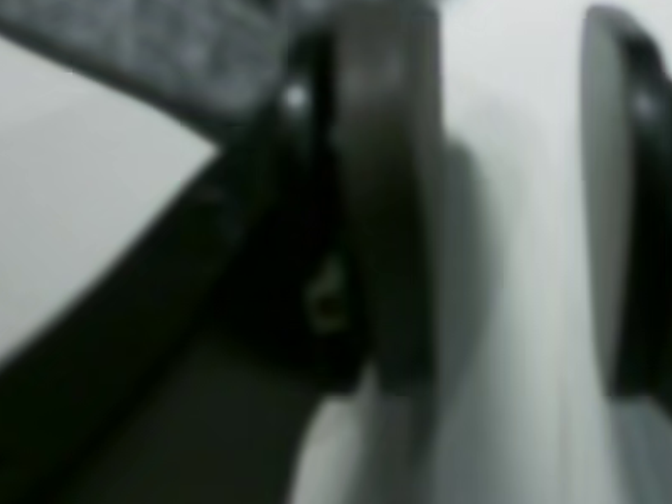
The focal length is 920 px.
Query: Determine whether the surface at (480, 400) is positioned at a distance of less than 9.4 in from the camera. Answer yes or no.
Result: yes
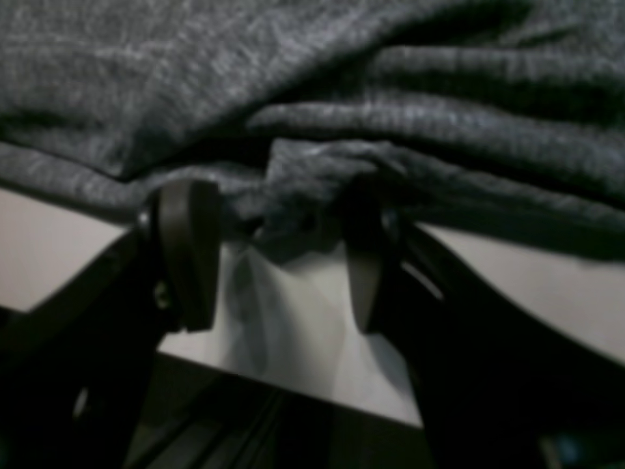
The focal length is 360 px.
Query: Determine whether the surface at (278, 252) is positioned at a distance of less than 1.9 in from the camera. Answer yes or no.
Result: no
